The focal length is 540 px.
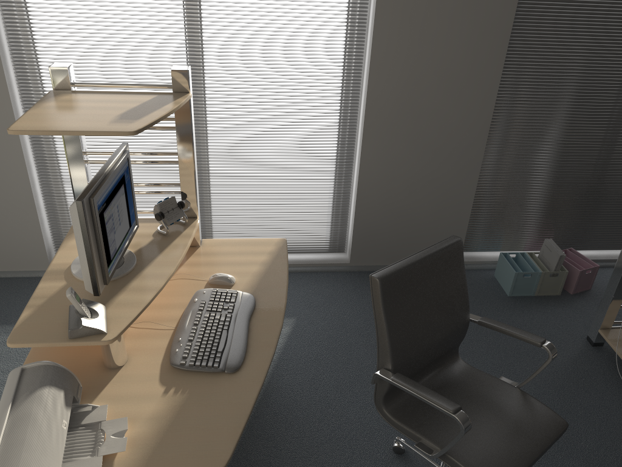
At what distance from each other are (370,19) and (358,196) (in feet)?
3.51

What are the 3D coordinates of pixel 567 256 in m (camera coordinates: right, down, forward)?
(1.81, 0.16, 3.80)

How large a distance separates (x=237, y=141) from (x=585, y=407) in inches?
96.1

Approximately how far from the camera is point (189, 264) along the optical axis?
2451 millimetres

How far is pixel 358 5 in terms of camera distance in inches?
120

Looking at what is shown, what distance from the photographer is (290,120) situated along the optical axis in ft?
10.8

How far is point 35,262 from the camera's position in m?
3.52

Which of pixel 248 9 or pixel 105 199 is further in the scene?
pixel 248 9

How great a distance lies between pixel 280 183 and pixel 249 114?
0.50m

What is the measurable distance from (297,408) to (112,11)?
236cm

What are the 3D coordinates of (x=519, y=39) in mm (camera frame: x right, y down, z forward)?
(1226, -1137, 3166)

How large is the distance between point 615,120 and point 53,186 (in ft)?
11.8

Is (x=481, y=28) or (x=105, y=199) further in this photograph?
(x=481, y=28)

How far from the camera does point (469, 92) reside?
10.6 ft

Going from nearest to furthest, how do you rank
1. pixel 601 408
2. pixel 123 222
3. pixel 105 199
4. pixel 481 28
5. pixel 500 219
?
1. pixel 105 199
2. pixel 123 222
3. pixel 601 408
4. pixel 481 28
5. pixel 500 219

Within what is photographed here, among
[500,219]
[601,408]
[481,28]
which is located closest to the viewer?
[601,408]

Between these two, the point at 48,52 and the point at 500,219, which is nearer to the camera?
the point at 48,52

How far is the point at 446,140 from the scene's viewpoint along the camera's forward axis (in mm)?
3367

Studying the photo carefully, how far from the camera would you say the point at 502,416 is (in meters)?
2.01

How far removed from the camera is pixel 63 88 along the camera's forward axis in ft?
7.07

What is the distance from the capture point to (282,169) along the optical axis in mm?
3431

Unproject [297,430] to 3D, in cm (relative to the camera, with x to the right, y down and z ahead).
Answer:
(-6, 94, 258)

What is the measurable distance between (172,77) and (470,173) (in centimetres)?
209
